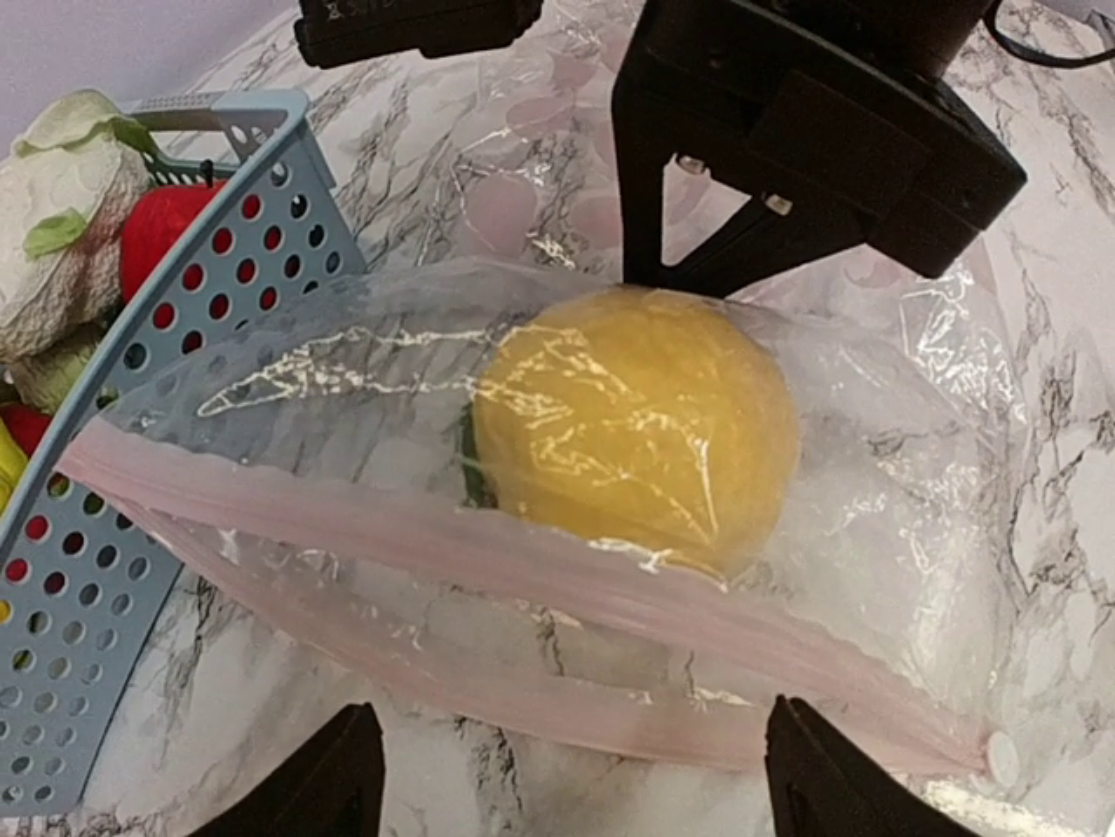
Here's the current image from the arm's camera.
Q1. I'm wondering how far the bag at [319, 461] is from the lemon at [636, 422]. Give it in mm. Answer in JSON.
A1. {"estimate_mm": 129}

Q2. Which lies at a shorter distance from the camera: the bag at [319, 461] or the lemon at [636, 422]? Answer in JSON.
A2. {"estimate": "lemon"}

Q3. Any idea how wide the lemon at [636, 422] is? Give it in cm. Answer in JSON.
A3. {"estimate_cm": 7.2}

